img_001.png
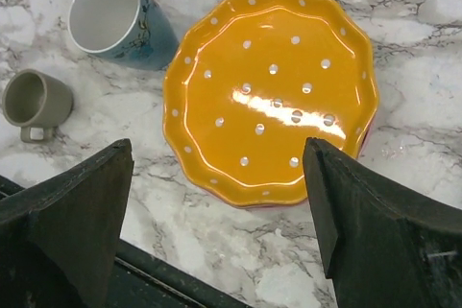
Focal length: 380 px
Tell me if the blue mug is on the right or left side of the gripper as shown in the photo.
left
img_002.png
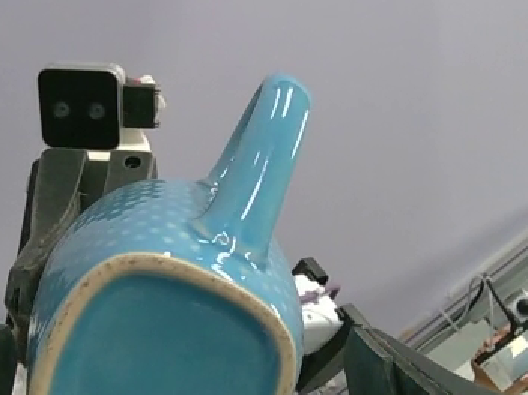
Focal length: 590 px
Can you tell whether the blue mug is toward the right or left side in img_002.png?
left
